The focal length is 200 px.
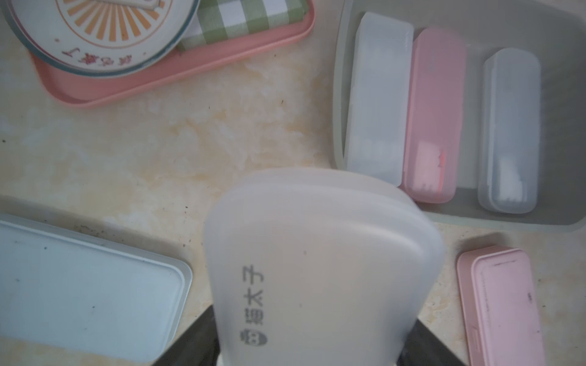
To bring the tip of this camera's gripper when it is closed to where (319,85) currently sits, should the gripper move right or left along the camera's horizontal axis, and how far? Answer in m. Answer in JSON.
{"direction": "right", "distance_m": 0.026}

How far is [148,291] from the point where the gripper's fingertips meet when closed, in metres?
0.186

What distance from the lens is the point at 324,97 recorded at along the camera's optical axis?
0.261 meters

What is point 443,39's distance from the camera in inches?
10.93

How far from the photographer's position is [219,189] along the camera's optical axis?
0.779 ft

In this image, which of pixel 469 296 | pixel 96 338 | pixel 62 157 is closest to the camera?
pixel 96 338

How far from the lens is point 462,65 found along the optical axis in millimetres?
283

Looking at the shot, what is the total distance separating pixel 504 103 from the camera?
282 mm

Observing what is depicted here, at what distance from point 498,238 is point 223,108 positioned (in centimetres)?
40.9

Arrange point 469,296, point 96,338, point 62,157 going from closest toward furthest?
point 96,338 < point 62,157 < point 469,296

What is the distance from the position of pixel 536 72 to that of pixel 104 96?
0.545 m

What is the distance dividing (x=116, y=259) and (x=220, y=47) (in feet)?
0.782

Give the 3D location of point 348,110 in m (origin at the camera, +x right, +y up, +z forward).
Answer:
(0.062, 0.095, 0.255)

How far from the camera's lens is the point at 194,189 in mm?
233

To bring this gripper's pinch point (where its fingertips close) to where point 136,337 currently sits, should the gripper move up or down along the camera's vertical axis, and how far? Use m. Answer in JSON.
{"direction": "down", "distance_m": 0.081}

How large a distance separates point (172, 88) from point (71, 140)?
0.374 feet

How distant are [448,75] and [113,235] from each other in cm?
45.1

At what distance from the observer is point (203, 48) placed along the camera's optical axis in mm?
235

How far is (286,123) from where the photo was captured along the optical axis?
0.828ft

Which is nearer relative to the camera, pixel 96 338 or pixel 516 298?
pixel 96 338

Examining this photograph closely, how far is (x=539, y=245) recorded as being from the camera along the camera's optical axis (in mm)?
304

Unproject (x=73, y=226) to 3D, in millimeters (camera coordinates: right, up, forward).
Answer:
(-236, -34, 214)

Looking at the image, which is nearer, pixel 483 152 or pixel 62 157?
pixel 62 157

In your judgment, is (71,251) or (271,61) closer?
(71,251)

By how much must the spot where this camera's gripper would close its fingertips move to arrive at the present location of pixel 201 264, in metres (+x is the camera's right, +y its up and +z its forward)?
(-0.110, -0.028, 0.137)

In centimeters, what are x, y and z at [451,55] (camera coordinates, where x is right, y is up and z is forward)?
(20.8, 17.5, 28.0)

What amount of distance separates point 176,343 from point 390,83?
312 mm
